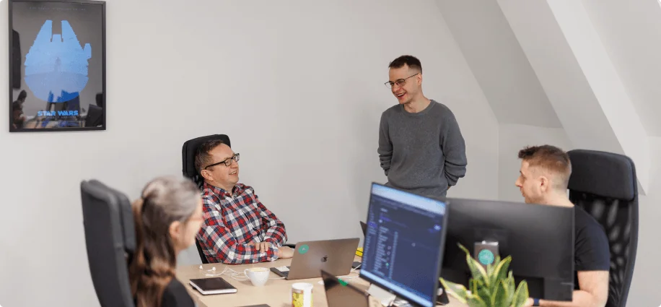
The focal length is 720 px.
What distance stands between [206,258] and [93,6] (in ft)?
5.60

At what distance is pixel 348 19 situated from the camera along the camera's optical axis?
4.82m

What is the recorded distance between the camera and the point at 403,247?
2375mm

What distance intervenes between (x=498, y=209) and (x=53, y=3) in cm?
288

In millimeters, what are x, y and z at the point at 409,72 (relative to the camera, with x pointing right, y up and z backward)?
(458, 468, -4172)

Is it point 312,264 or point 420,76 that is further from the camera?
point 420,76

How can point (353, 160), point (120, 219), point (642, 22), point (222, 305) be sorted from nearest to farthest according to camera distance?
1. point (120, 219)
2. point (222, 305)
3. point (642, 22)
4. point (353, 160)

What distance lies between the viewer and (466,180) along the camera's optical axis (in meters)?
5.29

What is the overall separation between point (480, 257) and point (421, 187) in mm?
1964

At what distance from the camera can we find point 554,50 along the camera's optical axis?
3998mm

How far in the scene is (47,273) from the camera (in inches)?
164

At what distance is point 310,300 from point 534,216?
826 mm

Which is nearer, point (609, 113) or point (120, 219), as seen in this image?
point (120, 219)

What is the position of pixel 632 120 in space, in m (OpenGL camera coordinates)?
(1.70, 0.19, -4.05)

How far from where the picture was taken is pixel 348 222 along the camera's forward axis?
4977mm

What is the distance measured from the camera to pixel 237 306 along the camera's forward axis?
2.61m

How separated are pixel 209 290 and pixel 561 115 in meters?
2.56

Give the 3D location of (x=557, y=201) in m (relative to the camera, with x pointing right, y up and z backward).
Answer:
(0.85, -0.18, -2.68)

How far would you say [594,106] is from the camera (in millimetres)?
4031

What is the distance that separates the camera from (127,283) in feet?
6.40

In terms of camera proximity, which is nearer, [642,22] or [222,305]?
[222,305]

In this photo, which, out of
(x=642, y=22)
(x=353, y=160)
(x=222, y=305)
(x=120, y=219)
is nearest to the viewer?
(x=120, y=219)

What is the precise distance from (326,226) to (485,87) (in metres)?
1.53
